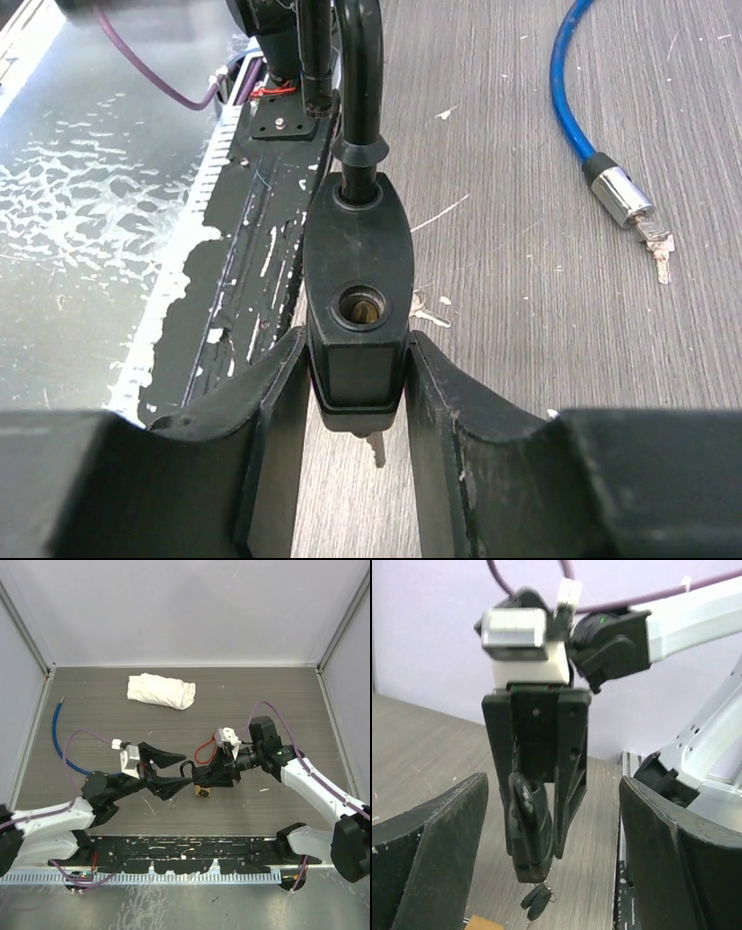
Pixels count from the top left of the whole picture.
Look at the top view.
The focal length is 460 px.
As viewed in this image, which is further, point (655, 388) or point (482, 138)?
point (482, 138)

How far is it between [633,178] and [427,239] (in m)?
0.165

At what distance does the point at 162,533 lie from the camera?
4.8cm

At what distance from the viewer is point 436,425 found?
3.34 inches

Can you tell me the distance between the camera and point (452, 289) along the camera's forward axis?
0.339 m

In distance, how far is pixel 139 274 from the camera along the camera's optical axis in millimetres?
410

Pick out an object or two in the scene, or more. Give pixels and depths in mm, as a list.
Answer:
- black lock (360, 239): 108 mm

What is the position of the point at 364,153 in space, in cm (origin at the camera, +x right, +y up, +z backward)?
(0.0, 3.0, -10.4)

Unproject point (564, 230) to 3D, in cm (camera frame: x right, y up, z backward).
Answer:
(15.1, 4.0, -34.1)

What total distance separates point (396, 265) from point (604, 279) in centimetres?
26.7

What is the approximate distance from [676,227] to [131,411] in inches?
16.80

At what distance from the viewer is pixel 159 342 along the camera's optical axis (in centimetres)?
37.2

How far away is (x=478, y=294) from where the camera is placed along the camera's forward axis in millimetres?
333

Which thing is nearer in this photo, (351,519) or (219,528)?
(219,528)

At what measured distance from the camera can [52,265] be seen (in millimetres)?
439

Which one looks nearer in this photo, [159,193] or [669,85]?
[669,85]

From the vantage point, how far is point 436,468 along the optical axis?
86 mm

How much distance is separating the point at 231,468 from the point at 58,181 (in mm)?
558
